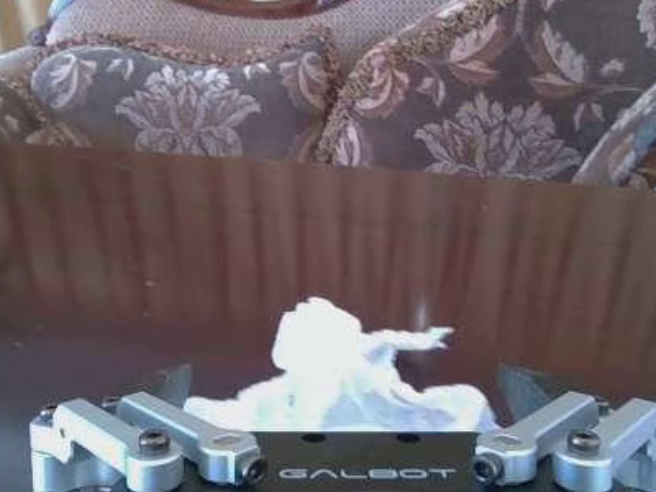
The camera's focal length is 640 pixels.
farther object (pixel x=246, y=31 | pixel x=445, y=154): pixel x=246, y=31
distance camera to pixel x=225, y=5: 1.5m
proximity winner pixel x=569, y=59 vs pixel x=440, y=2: pixel x=569, y=59
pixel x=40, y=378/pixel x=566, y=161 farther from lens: pixel x=566, y=161
